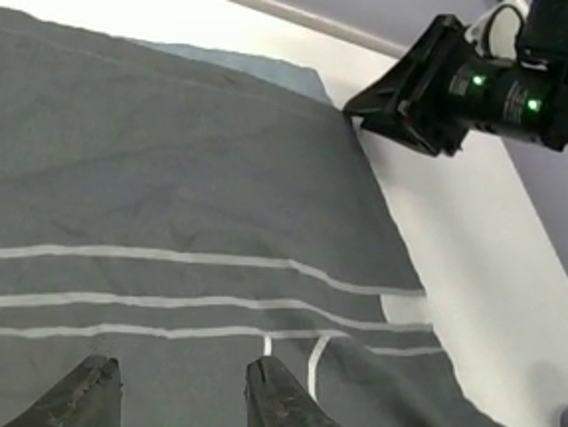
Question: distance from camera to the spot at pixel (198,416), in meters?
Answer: Around 0.457 m

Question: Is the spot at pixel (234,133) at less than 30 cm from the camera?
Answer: No

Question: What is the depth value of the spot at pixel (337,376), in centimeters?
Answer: Around 55.4 cm

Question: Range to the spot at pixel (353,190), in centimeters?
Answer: Around 70.7 cm

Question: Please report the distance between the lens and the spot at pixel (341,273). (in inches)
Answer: Around 24.6 in

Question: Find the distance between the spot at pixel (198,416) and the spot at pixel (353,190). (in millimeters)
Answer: Around 308 mm

